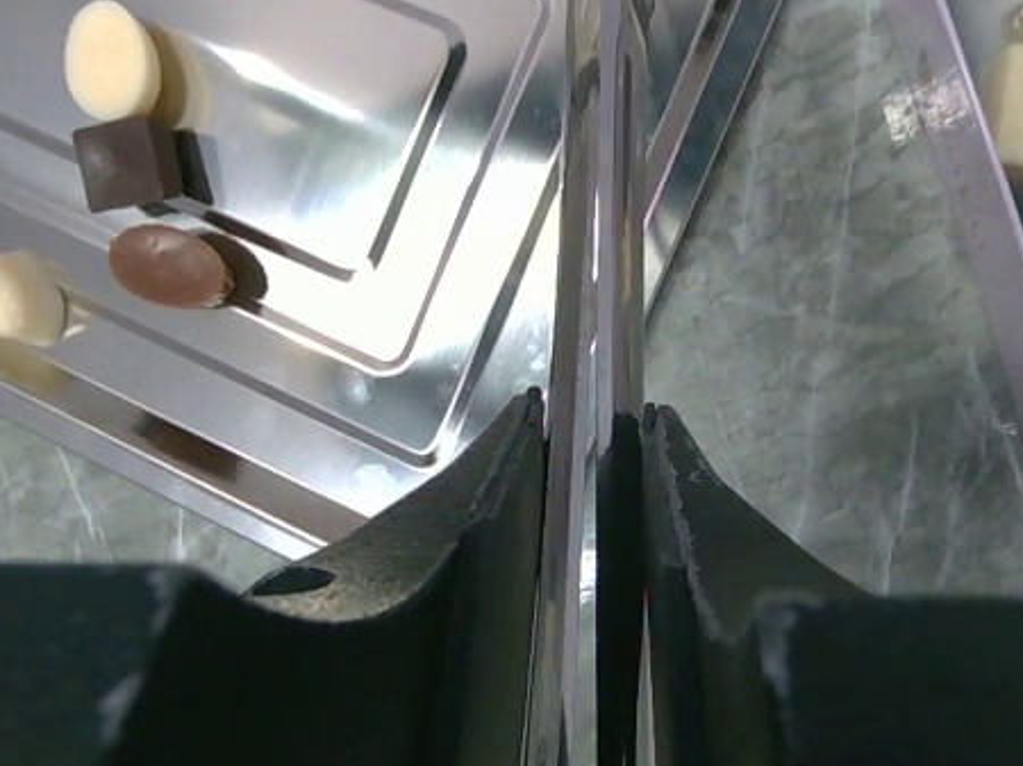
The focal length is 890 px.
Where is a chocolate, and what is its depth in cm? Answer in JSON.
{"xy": [123, 155], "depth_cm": 27.2}
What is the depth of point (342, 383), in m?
0.285
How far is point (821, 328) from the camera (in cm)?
26.6
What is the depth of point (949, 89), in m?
0.226
